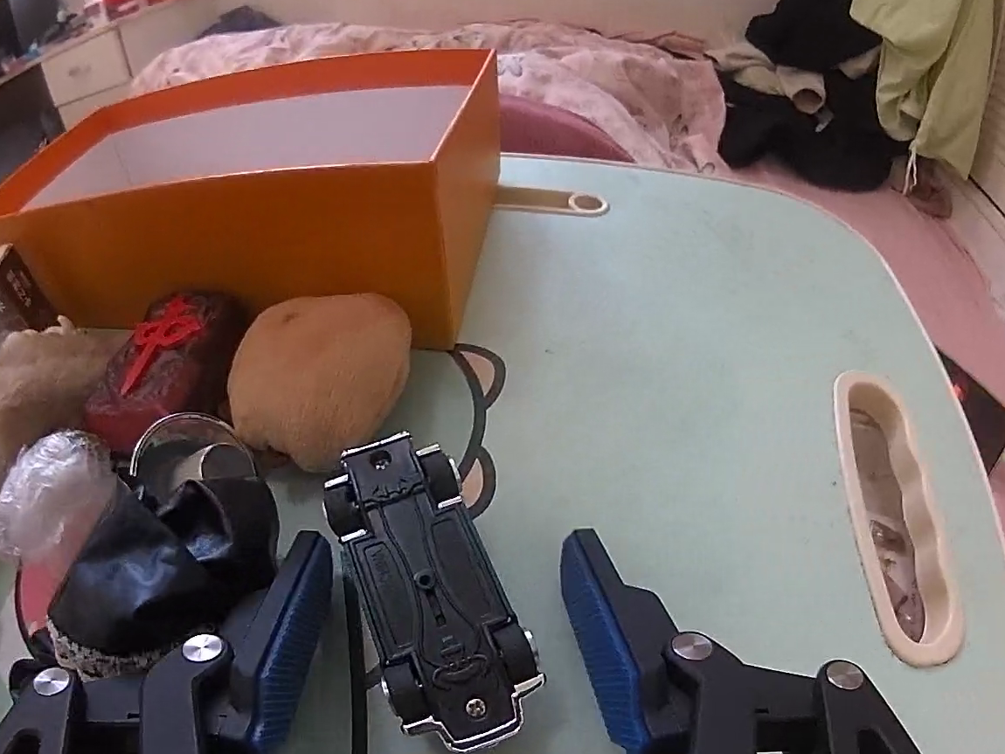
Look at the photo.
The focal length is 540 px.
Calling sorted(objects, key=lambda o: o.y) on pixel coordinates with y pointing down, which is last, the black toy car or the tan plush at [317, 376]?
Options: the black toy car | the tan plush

the black toy car

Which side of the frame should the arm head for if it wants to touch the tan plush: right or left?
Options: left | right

left

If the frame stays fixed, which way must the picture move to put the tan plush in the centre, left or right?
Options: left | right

right

